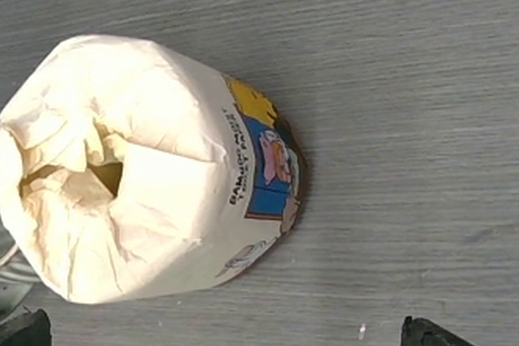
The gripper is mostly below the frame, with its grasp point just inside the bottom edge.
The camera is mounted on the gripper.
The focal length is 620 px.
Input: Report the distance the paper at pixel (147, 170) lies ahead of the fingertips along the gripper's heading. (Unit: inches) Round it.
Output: 4
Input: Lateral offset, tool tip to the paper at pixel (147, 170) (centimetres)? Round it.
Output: left: 3
